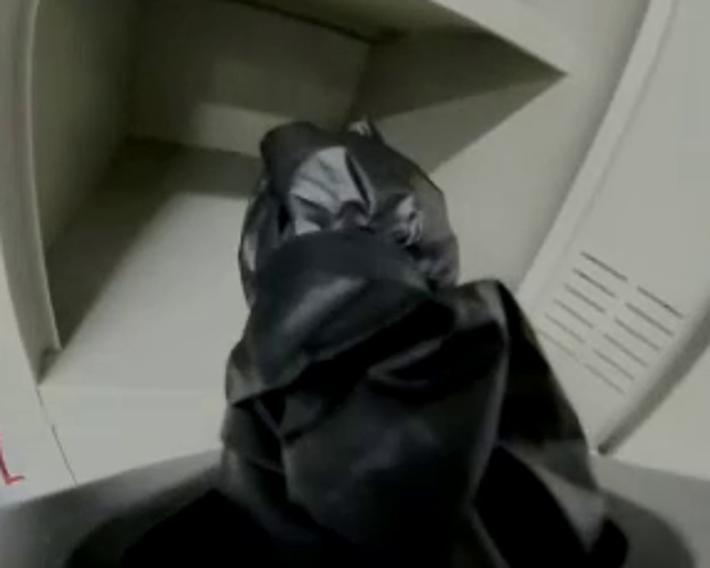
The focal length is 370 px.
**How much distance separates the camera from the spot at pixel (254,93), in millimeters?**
452 mm

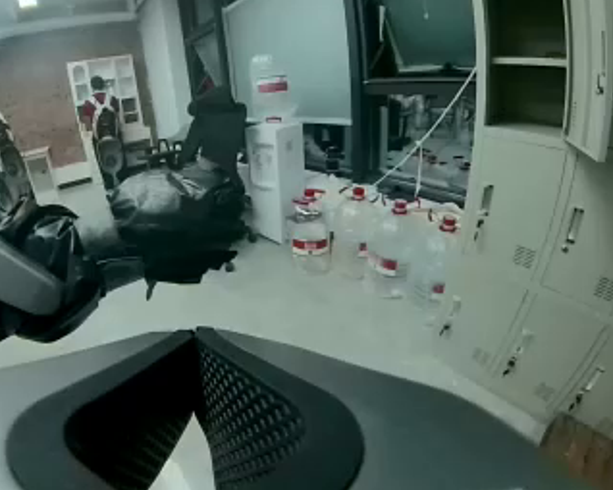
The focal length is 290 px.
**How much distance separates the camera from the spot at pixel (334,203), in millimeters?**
1749 mm

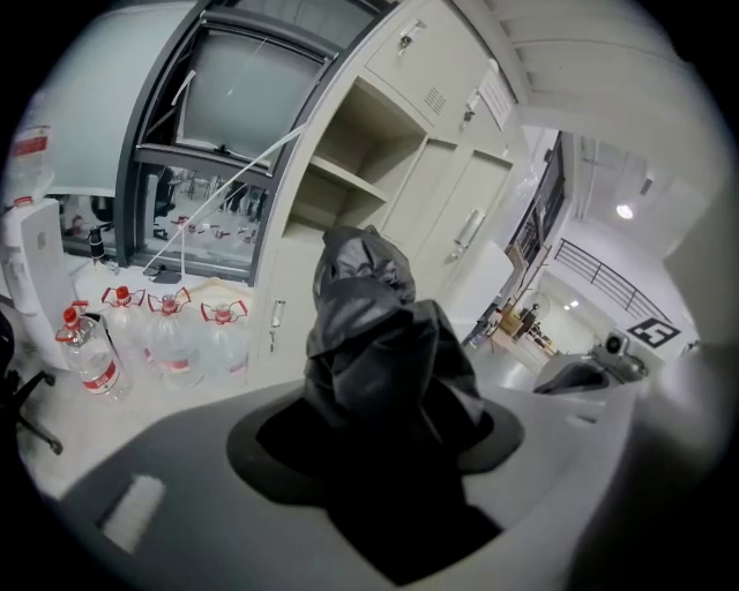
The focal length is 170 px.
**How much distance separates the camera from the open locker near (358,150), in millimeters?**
656 mm

